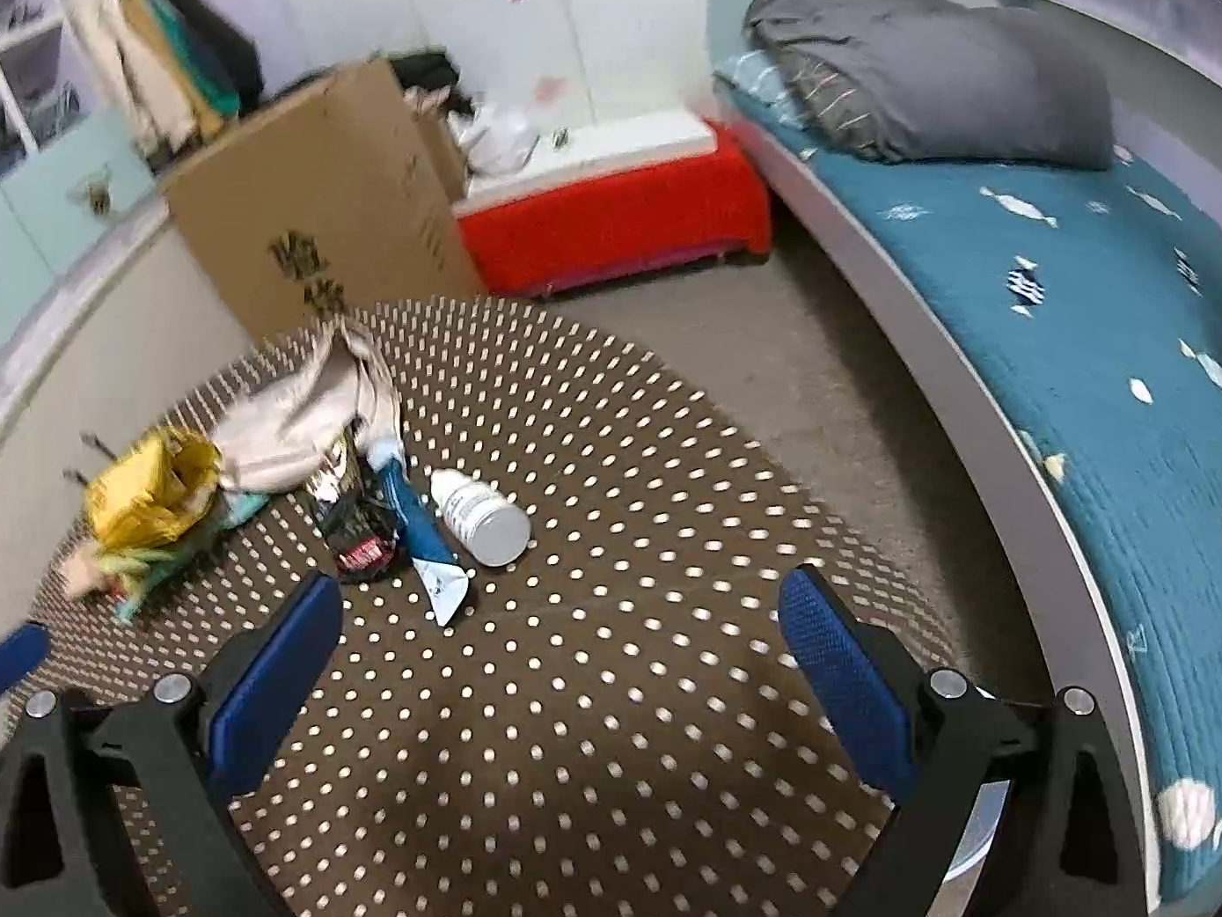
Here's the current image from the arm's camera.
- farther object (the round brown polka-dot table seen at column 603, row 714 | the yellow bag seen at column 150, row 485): yellow bag
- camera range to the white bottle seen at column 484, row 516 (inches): 8
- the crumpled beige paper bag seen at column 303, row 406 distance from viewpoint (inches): 11
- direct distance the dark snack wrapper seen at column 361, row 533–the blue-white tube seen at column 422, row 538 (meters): 0.03
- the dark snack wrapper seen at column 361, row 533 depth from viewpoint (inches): 9
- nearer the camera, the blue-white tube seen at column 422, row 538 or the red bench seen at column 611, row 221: blue-white tube
